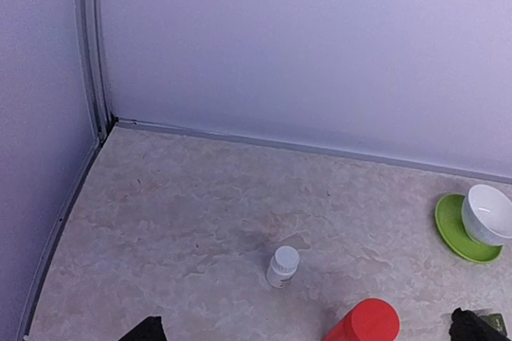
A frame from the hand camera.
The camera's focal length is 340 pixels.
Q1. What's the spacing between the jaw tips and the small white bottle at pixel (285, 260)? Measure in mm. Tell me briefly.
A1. It's 289 mm.

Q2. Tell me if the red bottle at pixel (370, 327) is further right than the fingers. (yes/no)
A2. Yes.

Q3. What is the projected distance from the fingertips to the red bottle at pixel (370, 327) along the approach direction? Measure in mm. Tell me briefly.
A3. Looks like 134 mm.

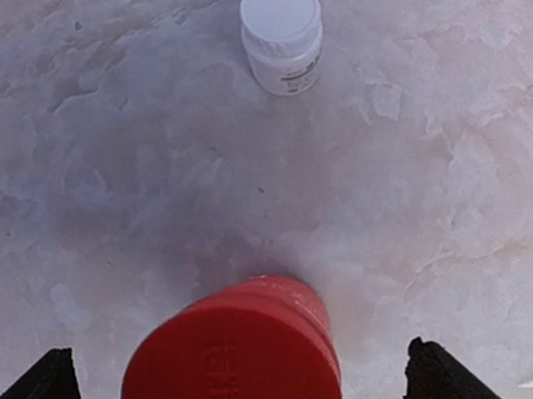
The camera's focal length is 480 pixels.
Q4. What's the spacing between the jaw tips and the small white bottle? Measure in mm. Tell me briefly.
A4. It's 118 mm.

